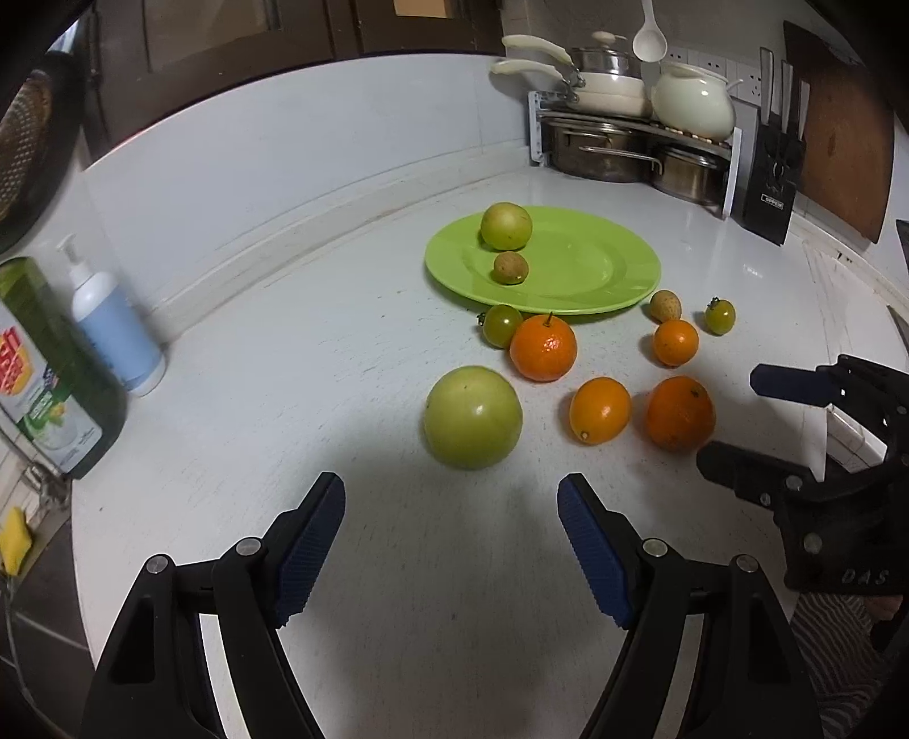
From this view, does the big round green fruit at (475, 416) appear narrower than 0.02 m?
No.
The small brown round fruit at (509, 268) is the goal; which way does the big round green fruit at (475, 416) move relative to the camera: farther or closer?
Farther.
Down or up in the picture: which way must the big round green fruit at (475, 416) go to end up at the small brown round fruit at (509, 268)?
Up.
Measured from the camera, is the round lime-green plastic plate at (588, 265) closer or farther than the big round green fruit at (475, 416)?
Farther.
